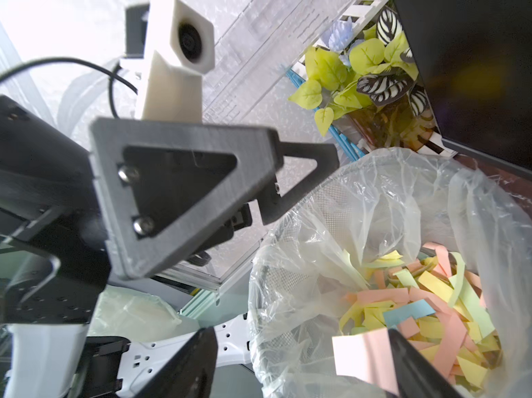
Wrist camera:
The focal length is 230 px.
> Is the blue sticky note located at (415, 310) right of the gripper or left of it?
Should be right.
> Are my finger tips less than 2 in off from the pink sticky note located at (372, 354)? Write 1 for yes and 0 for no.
1
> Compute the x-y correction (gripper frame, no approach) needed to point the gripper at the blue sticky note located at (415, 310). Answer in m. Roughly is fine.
Move 0.17 m right and 0.18 m down.
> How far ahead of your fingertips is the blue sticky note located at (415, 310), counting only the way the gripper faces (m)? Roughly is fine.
Close to 0.17 m.
